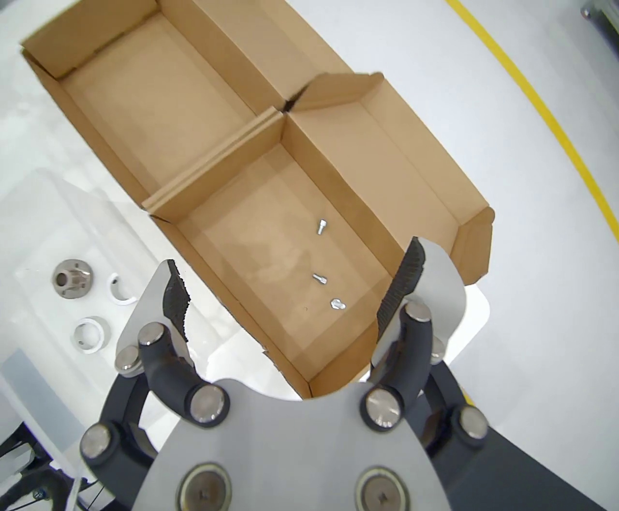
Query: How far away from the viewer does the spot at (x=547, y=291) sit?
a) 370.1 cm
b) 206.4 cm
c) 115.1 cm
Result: c) 115.1 cm
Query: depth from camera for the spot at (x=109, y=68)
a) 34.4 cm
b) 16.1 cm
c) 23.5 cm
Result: a) 34.4 cm
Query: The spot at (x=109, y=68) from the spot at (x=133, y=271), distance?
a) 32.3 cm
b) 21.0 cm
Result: a) 32.3 cm
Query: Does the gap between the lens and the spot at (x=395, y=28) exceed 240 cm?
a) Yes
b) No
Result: b) No
